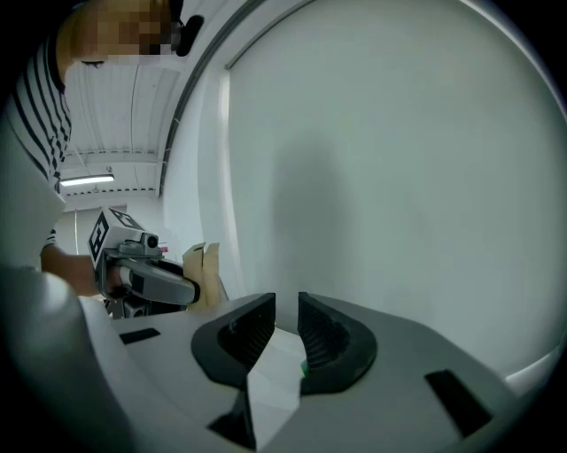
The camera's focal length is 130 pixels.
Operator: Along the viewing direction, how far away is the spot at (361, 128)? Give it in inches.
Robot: 10.2
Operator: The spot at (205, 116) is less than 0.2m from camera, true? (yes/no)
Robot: No
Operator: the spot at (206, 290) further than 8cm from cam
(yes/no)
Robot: Yes
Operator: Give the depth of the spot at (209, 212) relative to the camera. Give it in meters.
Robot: 0.561
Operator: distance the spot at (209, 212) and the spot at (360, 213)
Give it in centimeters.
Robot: 58.5
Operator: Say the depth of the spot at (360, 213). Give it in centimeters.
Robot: 28.6
